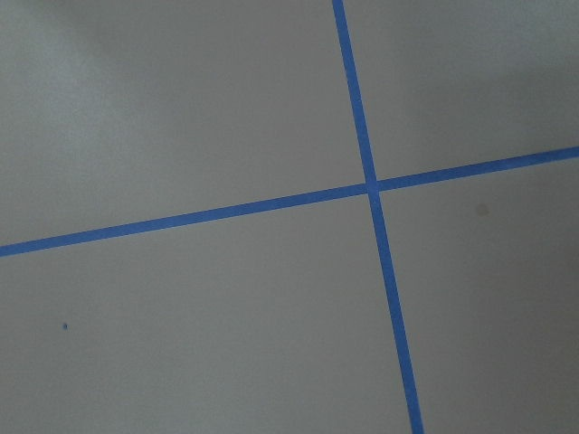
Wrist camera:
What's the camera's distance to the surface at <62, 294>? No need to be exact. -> 40 centimeters
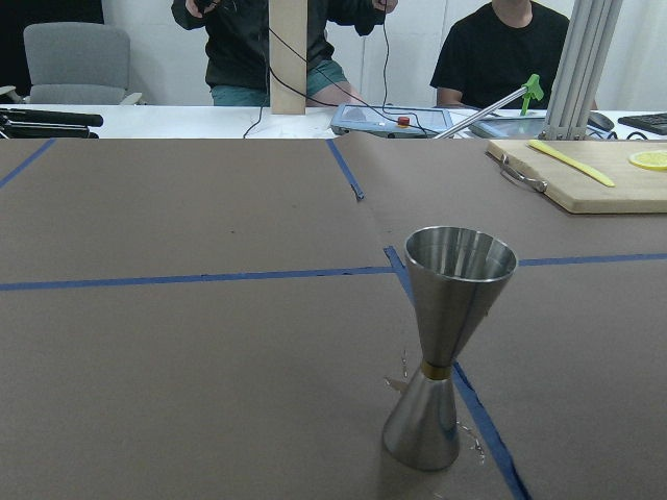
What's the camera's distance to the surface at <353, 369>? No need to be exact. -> 31 centimeters
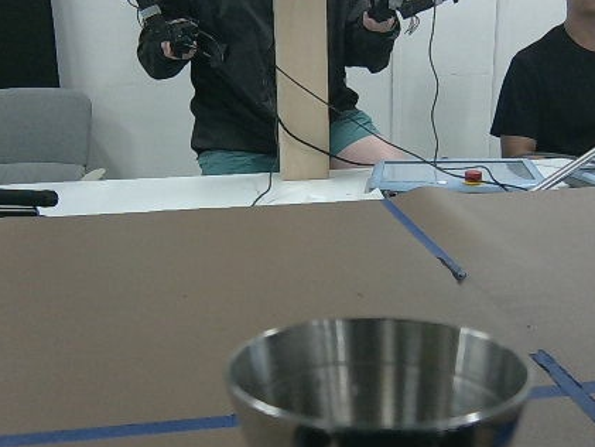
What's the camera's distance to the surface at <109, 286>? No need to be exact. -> 48 centimeters
